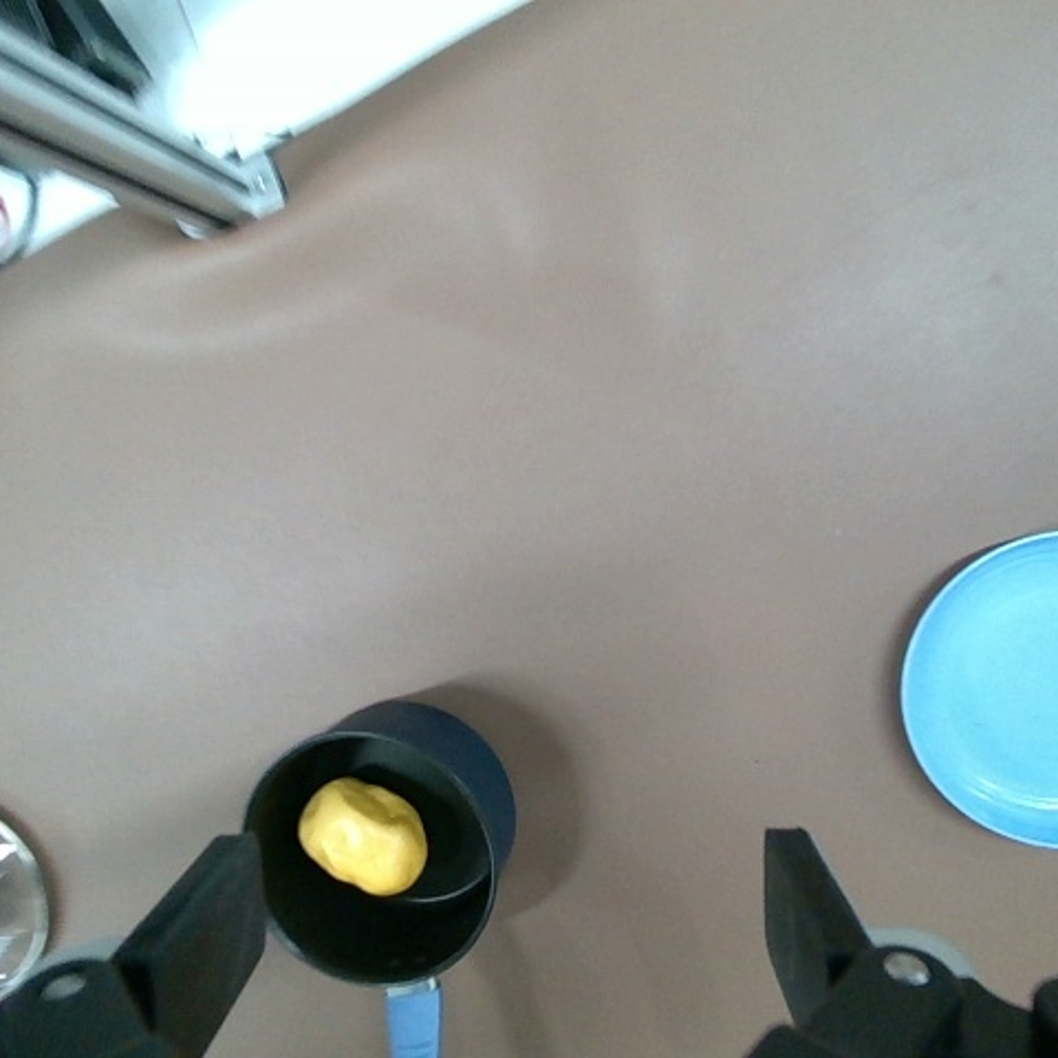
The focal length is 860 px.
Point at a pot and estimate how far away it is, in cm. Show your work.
Pixel: (349, 935)
Opposite edges: (327, 973), (426, 704)
Apparent span = sqrt((426 - 327)^2 + (973 - 704)^2) = 287 px
Real span ≈ 17.4 cm
Depth = focal length * real span / apparent span = 860 * 17.4 / 287 = 52.1 cm
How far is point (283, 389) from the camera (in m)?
0.601
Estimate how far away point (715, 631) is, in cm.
57.1
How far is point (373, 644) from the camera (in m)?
0.612
